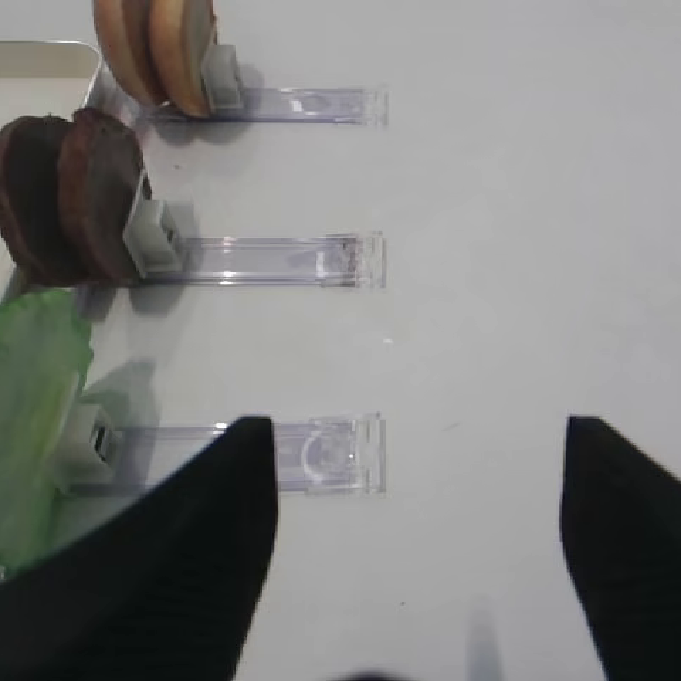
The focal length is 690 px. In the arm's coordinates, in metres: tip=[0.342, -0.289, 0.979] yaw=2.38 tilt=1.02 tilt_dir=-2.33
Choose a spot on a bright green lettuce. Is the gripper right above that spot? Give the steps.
Bright green lettuce: at (27, 365)
Spot straight below the gripper: (415, 679)
Error right in the picture ≈ -0.154 m
Error up in the picture ≈ 0.098 m
Picture right, in the arm's axes = (cos(yaw), sin(yaw)) = (cos(2.38), sin(2.38)) = (-0.724, 0.690)
Picture up, in the arm's axes = (-sin(yaw), cos(yaw)) = (-0.690, -0.724)
Move = error right × picture right + error up × picture up = -0.154 × (-0.724, 0.690) + 0.098 × (-0.690, -0.724) = (0.044, -0.177) m
Goal = tip + move = (0.342, -0.289) + (0.044, -0.177) = (0.386, -0.466) m
Length of the move = √(0.044² + (-0.177)²) = 0.182 m
Lined up (within 0.02 m)? 0.182 ≥ 0.02, so no
